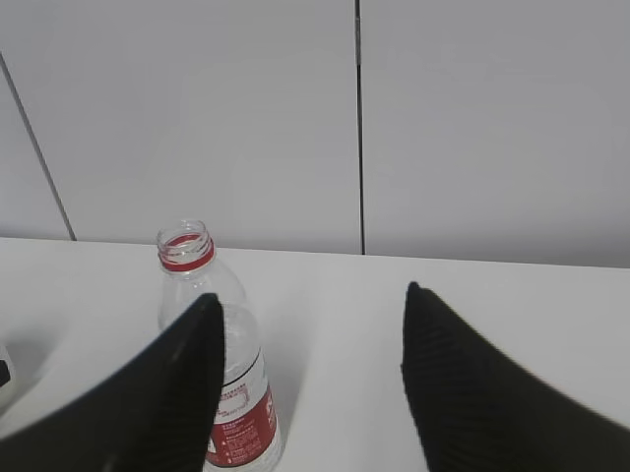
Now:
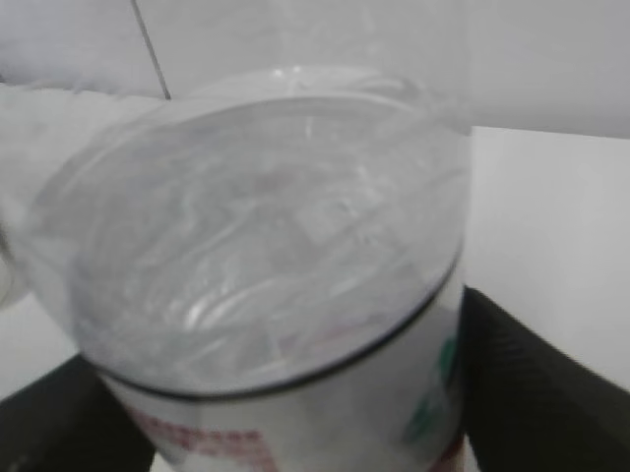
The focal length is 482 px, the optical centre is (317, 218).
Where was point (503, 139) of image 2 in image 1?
[300, 258]
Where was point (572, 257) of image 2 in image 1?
[328, 319]
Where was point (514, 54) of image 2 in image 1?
[300, 217]
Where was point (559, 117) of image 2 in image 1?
[326, 244]
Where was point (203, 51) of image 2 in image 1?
[113, 209]
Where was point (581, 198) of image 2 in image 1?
[333, 289]
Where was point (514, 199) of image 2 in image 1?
[306, 293]
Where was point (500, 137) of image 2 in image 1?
[299, 257]
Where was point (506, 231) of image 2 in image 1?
[302, 310]
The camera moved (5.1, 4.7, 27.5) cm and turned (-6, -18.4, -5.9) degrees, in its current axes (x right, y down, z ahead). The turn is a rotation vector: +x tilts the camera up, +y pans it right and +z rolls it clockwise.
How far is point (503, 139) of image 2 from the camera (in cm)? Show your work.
In image 1: (300, 258)
Lens distortion: small
Corrected for the turn = (300, 258) rotated by (6, 18.4, 5.9) degrees = (457, 214)
Disparity in y = 214 − 139 = 75 px
Pixels from centre = 214 − 218 = -4 px
Depth = (focal length × move down − pixels from centre × move ahead) / disparity = (482 × 4.7 − (-4) × 27.5) / 75 = (2265.4 − (-110)) / 75 = 2375.4 / 75 = 31.7 cm
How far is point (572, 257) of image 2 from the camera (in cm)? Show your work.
In image 1: (328, 319)
Lens distortion: small
Corrected for the turn = (328, 319) rotated by (6, 18.4, 5.9) degrees = (479, 280)
Disparity in x = 479 − 572 = -93 px
Pixels from centre = 479 − 317 = 162 px
Depth = (focal length × move right − pixels from centre × move ahead) / disparity = (482 × 5.1 − 162 × 27.5) / (-93) = (2458.2 − 4455) / (-93) = -1996.8 / (-93) = 21.5 cm
